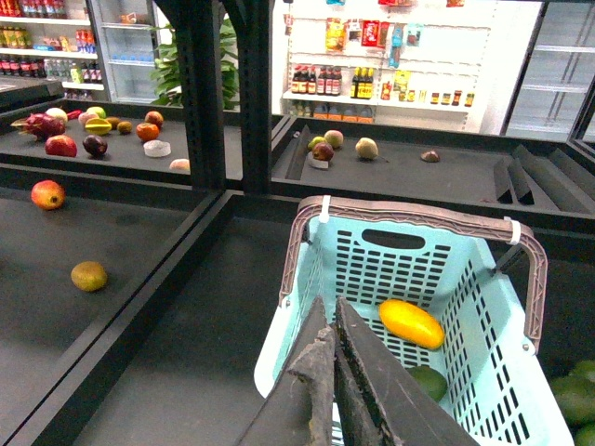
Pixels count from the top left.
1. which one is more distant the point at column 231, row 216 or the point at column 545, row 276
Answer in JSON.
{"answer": "point at column 231, row 216"}
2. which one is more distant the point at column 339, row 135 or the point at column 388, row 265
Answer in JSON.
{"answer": "point at column 339, row 135"}
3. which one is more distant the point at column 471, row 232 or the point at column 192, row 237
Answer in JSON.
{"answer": "point at column 192, row 237"}
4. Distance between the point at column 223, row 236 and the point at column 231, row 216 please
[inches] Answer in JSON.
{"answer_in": 3.7}
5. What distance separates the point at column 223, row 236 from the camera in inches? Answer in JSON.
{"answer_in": 37.2}
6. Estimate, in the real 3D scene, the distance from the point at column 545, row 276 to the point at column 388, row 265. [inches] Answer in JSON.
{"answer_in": 11.2}
